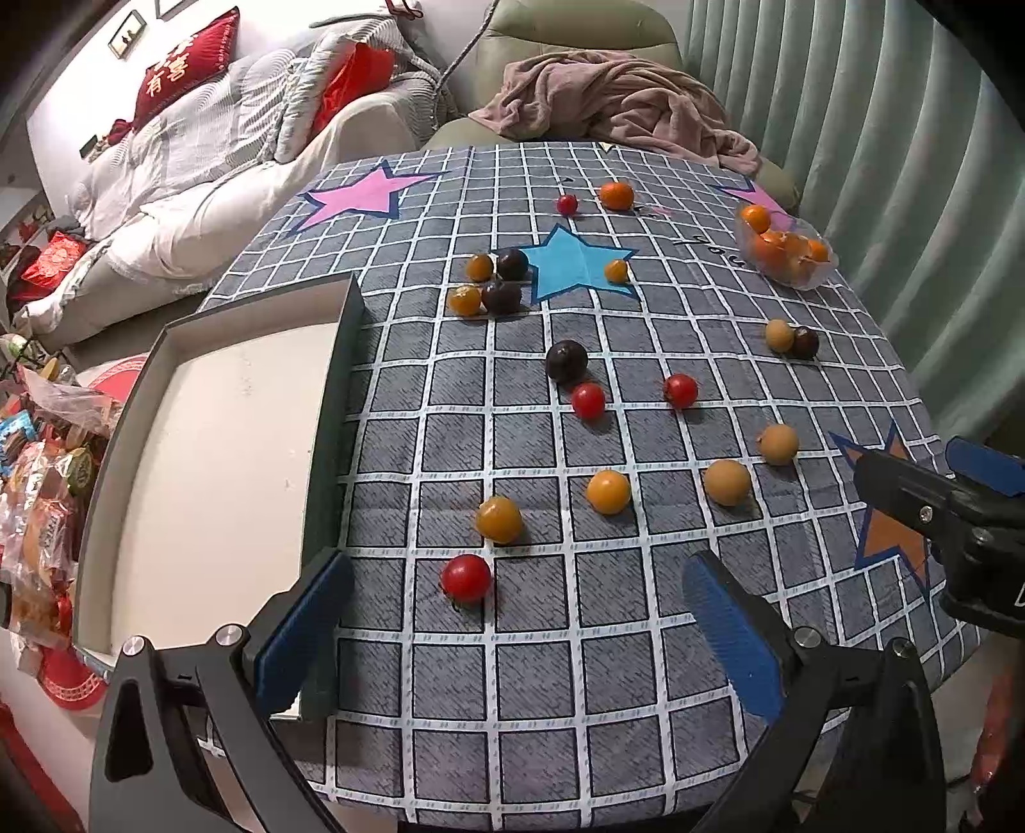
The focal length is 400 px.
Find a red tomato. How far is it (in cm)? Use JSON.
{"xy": [464, 582], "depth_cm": 16.3}
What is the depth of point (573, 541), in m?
0.189
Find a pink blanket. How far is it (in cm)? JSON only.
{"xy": [564, 102], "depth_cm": 68.0}
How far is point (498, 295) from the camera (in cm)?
26.5
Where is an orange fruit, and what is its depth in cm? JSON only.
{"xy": [756, 215], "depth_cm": 30.7}
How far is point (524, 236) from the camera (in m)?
0.341
